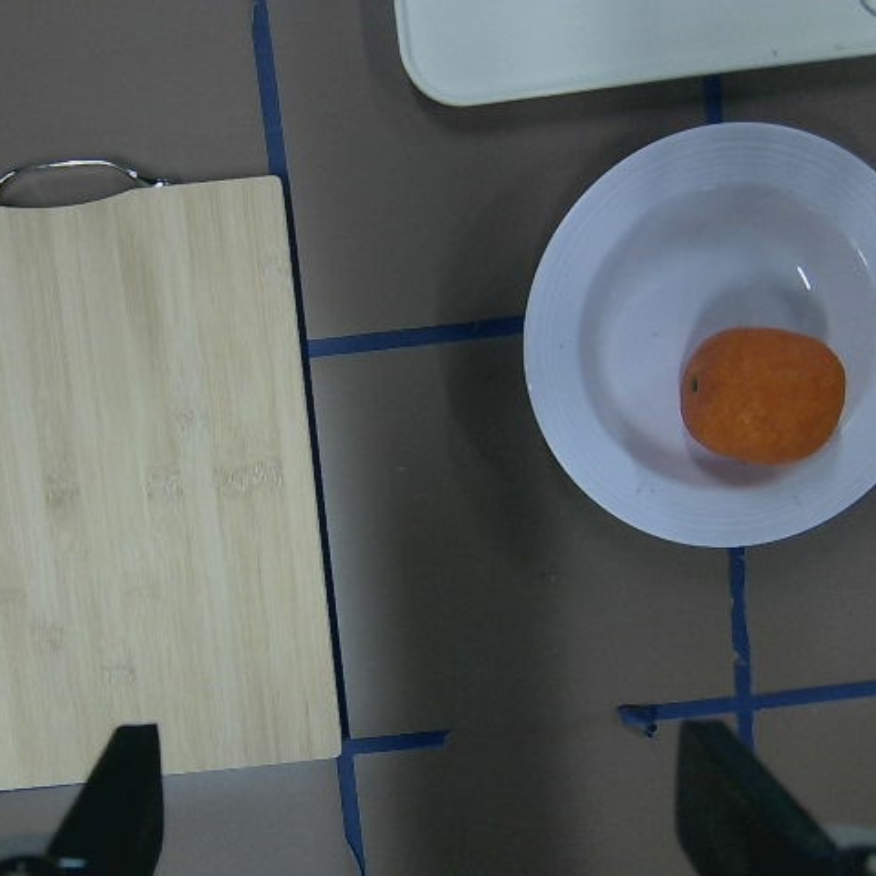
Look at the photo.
Query: tool tip to the orange, distance please
Result: 32.9 cm in a straight line.
Query: tool tip to the round plate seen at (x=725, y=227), distance please
Result: 39.5 cm in a straight line.
